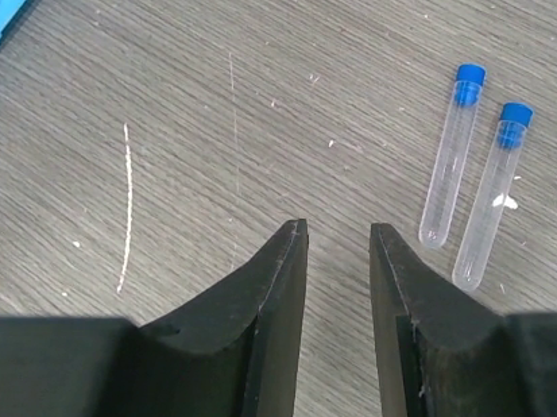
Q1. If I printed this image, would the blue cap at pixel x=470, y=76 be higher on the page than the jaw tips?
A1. Yes.

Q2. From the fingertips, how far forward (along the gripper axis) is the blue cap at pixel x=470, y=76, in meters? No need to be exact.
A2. 0.10m.

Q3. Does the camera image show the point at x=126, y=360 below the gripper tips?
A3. Yes.

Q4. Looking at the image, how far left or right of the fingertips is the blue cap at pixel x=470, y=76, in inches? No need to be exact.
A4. 2in to the right.

